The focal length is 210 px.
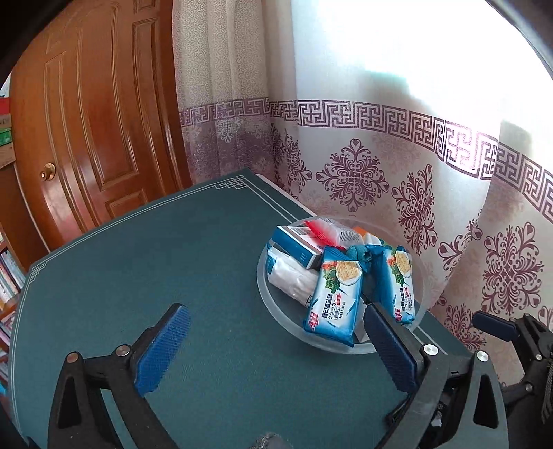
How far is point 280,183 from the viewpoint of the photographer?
0.61 m

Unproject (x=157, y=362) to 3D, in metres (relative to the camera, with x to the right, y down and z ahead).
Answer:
(-0.052, 0.052, 0.070)

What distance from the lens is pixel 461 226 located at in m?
0.17

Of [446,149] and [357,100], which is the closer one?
[446,149]

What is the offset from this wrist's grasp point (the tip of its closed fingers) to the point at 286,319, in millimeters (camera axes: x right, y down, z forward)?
(9, 42, 73)

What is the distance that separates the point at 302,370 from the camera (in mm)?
192

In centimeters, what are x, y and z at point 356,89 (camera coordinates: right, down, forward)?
(13.0, -25.3, 26.8)

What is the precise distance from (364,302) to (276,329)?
10.3 cm

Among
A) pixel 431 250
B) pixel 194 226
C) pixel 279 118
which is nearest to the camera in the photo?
pixel 431 250

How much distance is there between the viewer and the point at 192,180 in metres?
0.59

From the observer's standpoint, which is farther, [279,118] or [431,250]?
[279,118]

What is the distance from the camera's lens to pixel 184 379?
7.16 inches

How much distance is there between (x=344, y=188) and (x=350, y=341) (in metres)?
0.30

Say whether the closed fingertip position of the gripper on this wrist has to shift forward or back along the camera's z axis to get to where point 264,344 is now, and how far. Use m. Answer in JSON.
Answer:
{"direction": "forward", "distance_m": 0.088}

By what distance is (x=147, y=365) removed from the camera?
2.45 inches

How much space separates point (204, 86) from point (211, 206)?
11.94 inches

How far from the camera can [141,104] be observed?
0.56 metres

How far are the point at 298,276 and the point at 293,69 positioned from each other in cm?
34.9

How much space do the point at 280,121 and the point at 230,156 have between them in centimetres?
16.8

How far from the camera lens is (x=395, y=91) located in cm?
22.9

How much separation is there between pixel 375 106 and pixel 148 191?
86.6 centimetres

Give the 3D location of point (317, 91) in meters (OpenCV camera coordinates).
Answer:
(0.065, -0.250, 0.282)

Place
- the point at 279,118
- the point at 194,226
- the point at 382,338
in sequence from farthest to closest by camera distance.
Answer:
the point at 279,118, the point at 194,226, the point at 382,338

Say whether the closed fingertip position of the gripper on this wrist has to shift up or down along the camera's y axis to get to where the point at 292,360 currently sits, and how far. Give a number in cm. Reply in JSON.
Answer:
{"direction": "down", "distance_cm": 9.1}

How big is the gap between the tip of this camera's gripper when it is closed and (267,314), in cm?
13.1

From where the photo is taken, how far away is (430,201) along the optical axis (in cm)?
21.9

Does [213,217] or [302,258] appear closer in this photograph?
[302,258]
